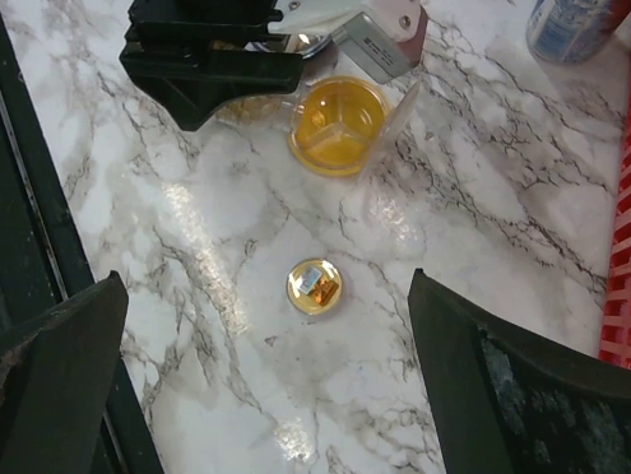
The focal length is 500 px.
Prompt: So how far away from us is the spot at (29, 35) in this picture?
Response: ~0.435 m

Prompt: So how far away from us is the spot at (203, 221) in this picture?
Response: ~0.376 m

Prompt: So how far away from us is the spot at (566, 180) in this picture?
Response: ~0.341 m

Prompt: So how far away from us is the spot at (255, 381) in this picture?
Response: ~0.348 m

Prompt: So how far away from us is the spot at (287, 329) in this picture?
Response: ~0.352 m

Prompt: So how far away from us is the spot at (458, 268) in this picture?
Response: ~0.342 m

